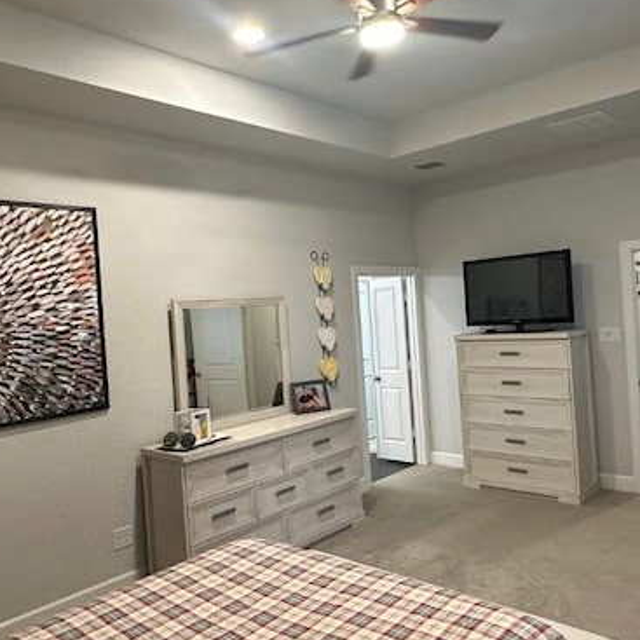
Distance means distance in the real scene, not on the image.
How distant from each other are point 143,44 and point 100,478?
2.36m

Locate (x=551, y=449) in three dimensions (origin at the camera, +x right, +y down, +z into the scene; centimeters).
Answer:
(176, 98, 470)

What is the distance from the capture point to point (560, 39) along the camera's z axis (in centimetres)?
343

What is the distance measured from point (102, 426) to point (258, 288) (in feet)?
4.84

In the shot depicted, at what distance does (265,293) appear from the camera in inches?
179

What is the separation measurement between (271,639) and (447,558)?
90.4 inches

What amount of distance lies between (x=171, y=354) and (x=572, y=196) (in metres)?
3.38

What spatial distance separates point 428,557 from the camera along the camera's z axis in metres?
3.82

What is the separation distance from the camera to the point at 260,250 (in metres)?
4.53

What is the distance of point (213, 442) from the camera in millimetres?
3771

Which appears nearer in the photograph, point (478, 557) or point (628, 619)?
point (628, 619)

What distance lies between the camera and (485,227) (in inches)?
216

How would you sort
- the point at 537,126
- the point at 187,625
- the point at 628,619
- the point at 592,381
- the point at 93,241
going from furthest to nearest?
the point at 592,381, the point at 537,126, the point at 93,241, the point at 628,619, the point at 187,625

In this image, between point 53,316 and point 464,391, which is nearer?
point 53,316

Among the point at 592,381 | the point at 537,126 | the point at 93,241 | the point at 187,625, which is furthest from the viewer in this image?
the point at 592,381

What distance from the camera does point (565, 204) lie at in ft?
16.5

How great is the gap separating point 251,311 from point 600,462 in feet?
9.89

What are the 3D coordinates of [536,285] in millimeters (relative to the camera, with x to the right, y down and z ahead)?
(1728, -280, 4931)

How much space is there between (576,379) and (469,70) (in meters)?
2.38

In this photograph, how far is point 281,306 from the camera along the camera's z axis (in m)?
4.62

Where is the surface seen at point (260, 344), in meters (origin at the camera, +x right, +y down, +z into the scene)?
(-0.42, 0.17, 4.48)

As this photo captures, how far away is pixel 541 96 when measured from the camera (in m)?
4.01
